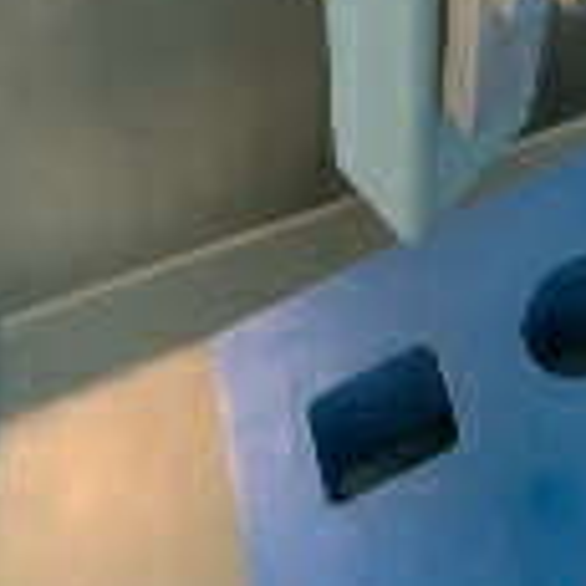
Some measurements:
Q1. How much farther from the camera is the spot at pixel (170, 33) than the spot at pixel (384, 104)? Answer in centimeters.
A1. 16.7 centimeters

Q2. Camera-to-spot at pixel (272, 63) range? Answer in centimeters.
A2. 31.3 centimeters

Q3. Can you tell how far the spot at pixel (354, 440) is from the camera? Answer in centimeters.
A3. 28.2 centimeters

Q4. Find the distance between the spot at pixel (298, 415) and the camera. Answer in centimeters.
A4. 25.8 centimeters

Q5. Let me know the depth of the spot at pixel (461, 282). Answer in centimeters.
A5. 26.0 centimeters

